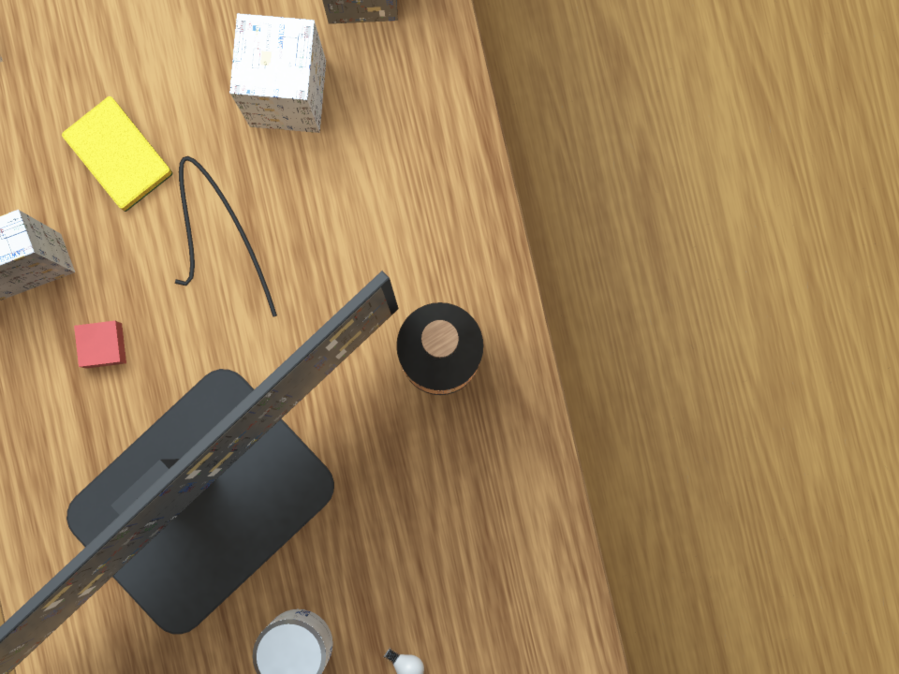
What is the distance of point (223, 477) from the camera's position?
1.909 metres

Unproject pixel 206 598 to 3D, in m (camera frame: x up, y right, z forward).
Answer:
(-0.249, -0.231, 1.903)

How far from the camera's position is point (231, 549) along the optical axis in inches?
75.02

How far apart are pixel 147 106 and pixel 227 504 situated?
0.393m

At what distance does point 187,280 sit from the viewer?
192.5 cm

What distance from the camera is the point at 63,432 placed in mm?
1921

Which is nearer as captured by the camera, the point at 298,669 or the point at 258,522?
the point at 298,669

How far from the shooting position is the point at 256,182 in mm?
1936

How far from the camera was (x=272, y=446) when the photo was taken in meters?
1.911

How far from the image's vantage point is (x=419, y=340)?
5.560 ft

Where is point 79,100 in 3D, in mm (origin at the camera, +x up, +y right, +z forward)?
(230, -360, 1939)

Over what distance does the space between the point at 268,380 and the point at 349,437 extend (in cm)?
46.5

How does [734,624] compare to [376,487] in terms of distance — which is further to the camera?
[734,624]

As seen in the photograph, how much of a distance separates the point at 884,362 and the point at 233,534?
40.32 inches

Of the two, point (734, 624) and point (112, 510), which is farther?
point (734, 624)

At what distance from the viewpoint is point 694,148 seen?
8.476 feet

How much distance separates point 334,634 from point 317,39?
22.16 inches
